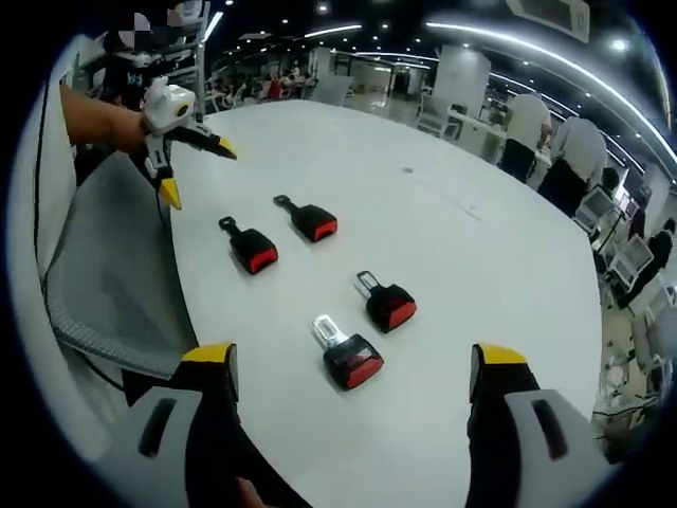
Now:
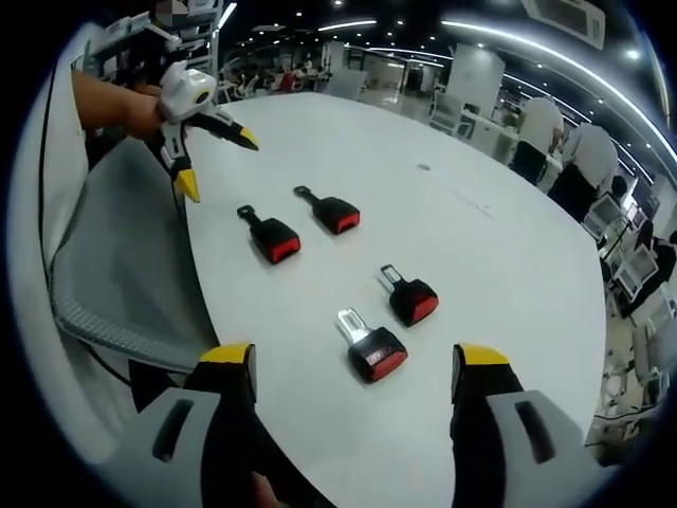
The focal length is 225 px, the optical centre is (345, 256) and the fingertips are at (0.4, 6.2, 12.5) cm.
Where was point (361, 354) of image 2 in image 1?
[336, 362]
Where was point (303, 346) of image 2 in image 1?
[280, 353]
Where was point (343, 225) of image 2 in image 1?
[320, 233]
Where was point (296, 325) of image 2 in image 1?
[274, 333]
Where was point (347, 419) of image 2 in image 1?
[323, 425]
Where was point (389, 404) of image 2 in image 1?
[367, 410]
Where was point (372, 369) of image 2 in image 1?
[348, 377]
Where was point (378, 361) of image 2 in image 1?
[353, 368]
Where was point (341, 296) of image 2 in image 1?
[317, 303]
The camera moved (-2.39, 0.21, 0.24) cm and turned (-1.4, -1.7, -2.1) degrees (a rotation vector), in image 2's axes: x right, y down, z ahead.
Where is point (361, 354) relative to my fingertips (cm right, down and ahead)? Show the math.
Match in image 1: (336, 362)
Lens distortion: too large to triangulate
Depth by eye ≈ 21.2 cm
Right of the camera ≈ 1.6 cm
Down from the camera ≈ 10.0 cm
Offset = (right, down, depth) − fingertips = (1.6, 10.0, 21.2) − (0.4, 6.2, 12.5) = (1.2, 3.8, 8.7) cm
Between the fingers? no
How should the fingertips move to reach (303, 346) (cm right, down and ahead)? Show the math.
Match in image 1: (280, 353)
Lens distortion: too large to triangulate
Depth by eye ≈ 23.3 cm
Right of the camera ≈ -4.7 cm
Down from the camera ≈ 10.1 cm
Offset = (right, down, depth) − fingertips = (-4.7, 10.1, 23.3) − (0.4, 6.2, 12.5) = (-5.1, 3.9, 10.8) cm
Between the fingers? no
